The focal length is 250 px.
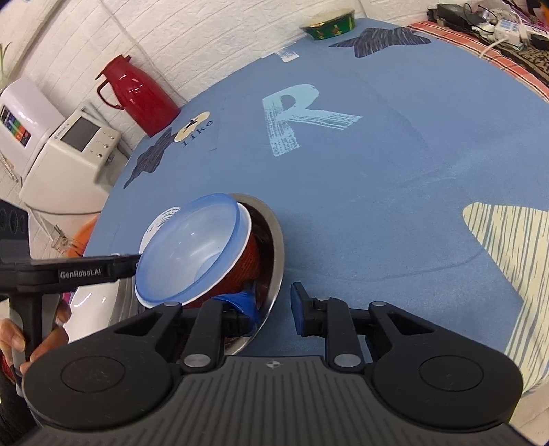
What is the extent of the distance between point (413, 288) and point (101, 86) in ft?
2.942

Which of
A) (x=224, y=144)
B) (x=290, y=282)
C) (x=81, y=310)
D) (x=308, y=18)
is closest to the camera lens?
(x=290, y=282)

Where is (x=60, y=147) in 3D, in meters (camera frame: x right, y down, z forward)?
(-0.668, -0.238, 0.565)

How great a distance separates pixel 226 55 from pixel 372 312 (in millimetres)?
827

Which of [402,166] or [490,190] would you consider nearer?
[490,190]

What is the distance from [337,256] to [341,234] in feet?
0.064

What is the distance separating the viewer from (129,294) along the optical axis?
0.765ft

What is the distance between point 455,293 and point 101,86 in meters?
0.924

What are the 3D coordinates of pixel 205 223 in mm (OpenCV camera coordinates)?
(-47, 0, 172)

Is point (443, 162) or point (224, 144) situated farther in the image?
point (224, 144)

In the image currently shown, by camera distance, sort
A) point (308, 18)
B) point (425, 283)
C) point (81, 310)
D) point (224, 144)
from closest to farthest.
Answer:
point (425, 283), point (81, 310), point (224, 144), point (308, 18)

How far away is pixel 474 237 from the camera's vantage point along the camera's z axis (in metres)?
0.140

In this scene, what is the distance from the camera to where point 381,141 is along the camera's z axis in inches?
9.17

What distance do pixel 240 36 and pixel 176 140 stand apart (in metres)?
0.402

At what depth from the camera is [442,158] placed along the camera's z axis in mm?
186

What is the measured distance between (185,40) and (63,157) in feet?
1.738

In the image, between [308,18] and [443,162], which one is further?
[308,18]

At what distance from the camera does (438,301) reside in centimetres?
13.3

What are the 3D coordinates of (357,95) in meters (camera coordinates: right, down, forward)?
(0.111, -0.172, 0.302)

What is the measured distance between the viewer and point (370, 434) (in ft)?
0.108

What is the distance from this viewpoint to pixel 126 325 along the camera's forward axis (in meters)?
0.066

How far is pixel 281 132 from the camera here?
0.330 meters

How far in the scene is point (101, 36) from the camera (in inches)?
20.43
